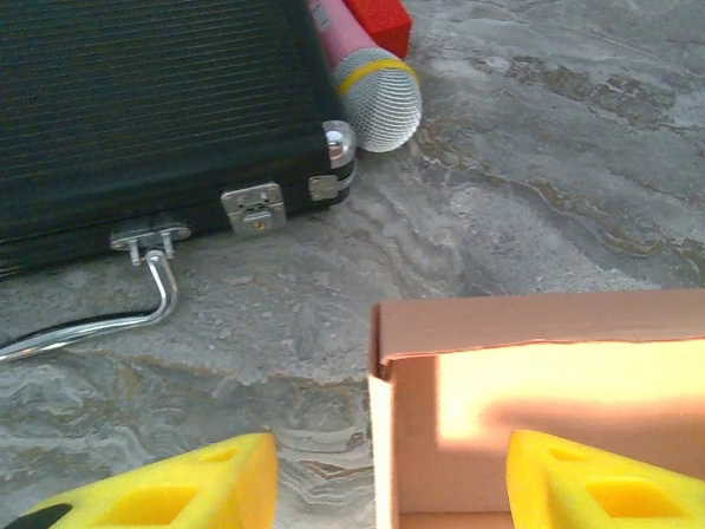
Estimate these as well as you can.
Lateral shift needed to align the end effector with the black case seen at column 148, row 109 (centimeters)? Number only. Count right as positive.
-10.6
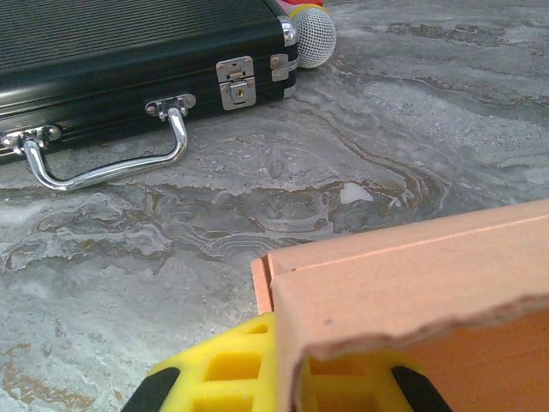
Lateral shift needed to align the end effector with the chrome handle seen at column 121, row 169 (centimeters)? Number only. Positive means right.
-11.2
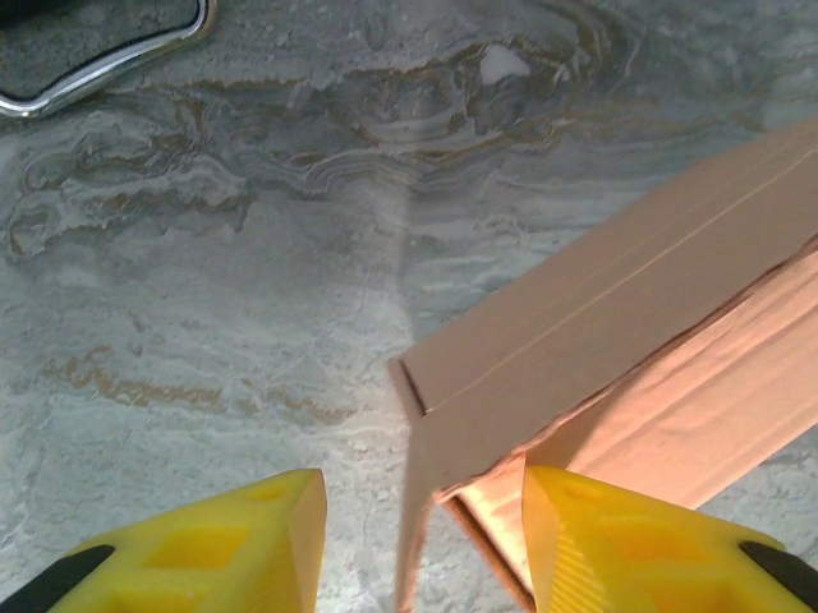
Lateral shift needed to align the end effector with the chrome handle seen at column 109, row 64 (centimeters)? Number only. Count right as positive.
-12.9
